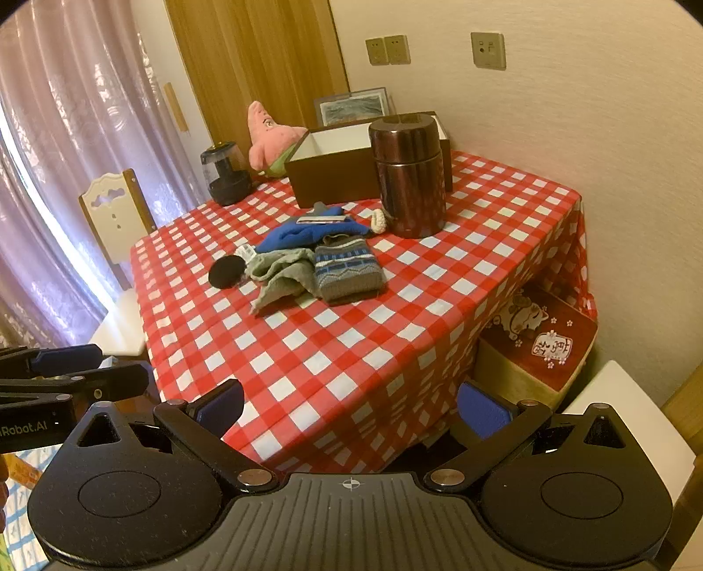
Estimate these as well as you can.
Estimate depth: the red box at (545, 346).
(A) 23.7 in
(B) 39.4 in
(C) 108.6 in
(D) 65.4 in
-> A
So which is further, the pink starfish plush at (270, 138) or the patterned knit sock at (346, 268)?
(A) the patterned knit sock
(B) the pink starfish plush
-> B
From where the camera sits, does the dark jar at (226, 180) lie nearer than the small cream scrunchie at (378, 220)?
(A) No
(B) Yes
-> A
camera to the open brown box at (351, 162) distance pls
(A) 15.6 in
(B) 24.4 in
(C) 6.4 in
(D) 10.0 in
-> B
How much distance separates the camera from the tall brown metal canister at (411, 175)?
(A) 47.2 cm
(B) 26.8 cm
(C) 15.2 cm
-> A
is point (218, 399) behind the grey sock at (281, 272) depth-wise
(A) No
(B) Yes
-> A
